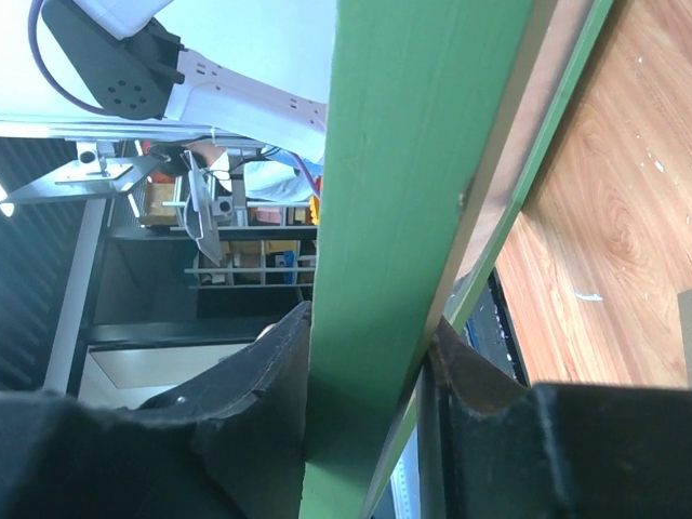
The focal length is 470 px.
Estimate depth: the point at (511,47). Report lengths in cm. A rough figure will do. 6 cm
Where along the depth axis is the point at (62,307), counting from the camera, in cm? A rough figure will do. 402 cm
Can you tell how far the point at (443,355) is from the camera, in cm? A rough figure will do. 10 cm
